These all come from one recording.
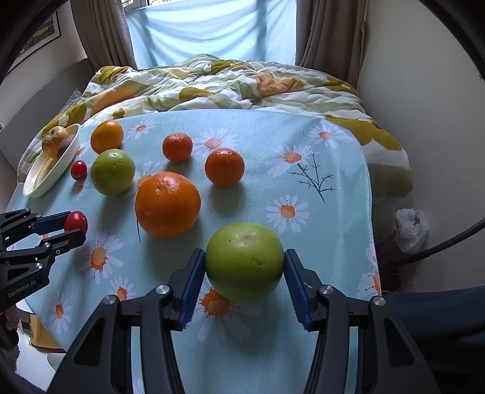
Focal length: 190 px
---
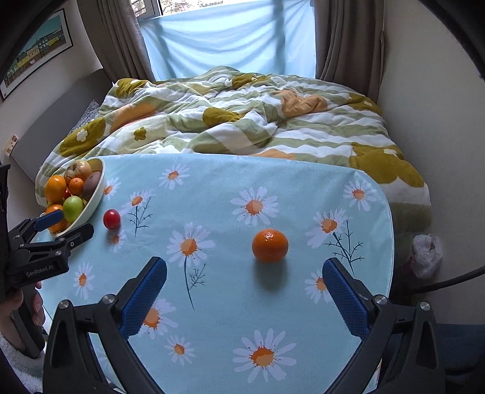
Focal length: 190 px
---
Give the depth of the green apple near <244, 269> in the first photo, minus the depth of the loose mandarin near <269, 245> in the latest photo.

-3.2 inches.

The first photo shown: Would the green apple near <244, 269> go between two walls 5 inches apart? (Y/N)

Y.

